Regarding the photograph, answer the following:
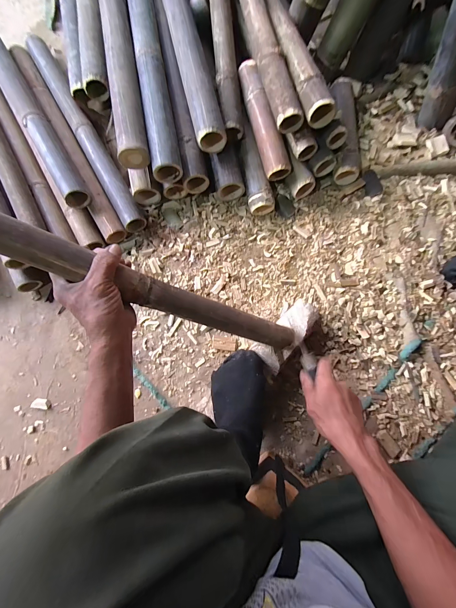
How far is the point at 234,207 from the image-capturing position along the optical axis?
646 mm

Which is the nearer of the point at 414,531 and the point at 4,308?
the point at 414,531

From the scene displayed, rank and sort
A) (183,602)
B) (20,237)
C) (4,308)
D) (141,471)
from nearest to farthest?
(183,602), (141,471), (20,237), (4,308)

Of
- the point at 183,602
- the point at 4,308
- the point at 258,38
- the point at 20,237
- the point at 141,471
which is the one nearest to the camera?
the point at 183,602

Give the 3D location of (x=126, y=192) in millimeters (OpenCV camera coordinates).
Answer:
(-243, -267, 621)

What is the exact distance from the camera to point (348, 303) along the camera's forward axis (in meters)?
0.596

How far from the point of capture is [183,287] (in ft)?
2.062

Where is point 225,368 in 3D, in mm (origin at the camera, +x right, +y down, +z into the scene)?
(-4, 132, 528)

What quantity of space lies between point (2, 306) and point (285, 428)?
74.3 centimetres

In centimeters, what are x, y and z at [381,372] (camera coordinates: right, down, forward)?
(33.7, 15.0, 57.1)

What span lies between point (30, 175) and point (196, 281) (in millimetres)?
498

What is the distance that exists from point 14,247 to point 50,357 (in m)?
0.416

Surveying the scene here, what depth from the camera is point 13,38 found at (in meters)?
0.782

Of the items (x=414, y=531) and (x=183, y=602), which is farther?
(x=414, y=531)

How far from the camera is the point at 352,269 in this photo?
2.006 ft

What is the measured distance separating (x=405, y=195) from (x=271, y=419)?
61.8 centimetres

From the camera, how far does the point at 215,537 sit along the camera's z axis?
6.01 inches

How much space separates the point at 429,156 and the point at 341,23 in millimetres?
358

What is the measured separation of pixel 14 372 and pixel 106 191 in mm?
486

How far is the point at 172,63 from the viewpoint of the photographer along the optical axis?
2.055 ft

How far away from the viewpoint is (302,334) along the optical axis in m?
0.550

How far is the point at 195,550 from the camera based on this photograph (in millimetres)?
135
